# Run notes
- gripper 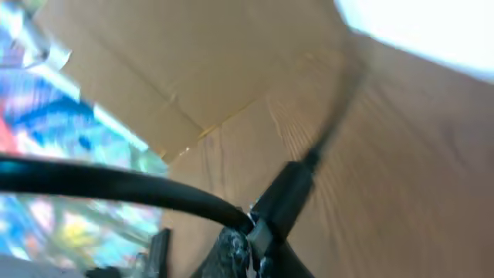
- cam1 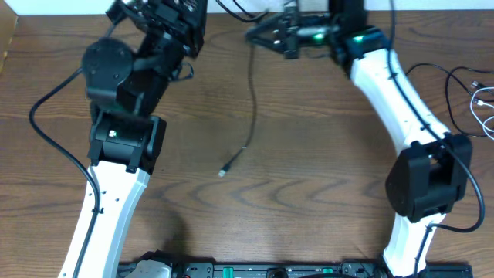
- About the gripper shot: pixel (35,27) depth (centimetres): 70.7
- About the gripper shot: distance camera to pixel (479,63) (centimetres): 40.3
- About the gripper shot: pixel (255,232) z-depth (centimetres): 7.3
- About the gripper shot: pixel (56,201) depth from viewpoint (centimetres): 105.9
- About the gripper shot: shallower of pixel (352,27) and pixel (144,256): pixel (144,256)
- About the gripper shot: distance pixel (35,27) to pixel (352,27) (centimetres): 93.3
